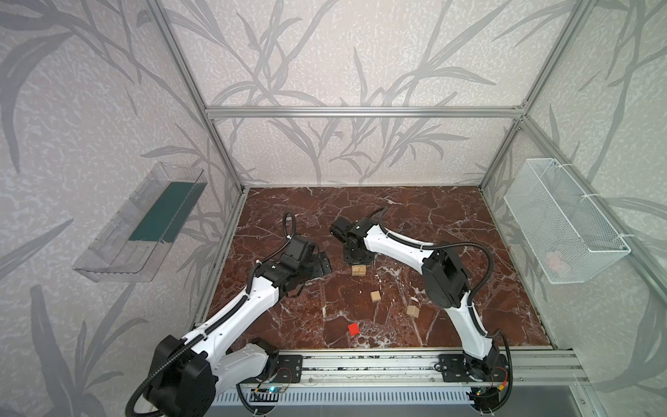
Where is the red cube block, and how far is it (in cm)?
(354, 329), 81.9 cm
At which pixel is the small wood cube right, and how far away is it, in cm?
(413, 310), 85.0 cm
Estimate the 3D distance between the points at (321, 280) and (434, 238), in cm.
48.8
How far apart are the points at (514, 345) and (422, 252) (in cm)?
53.6
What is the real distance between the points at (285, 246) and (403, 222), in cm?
60.7
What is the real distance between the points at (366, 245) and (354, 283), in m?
0.307
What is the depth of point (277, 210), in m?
1.156
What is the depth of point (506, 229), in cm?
111.9
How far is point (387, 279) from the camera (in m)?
0.937
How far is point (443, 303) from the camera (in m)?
0.566
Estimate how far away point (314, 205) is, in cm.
117.5
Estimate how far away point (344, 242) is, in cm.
79.3
